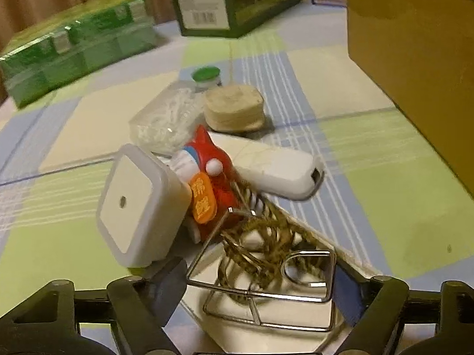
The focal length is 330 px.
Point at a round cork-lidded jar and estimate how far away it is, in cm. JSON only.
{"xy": [234, 108], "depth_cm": 26.5}
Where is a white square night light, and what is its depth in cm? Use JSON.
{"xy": [139, 205], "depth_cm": 18.1}
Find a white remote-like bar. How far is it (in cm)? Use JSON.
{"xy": [280, 170], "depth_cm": 23.0}
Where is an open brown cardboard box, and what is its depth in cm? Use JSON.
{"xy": [470, 108], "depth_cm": 18.5}
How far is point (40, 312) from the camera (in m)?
0.069
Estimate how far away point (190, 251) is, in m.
0.204
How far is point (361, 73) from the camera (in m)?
0.361
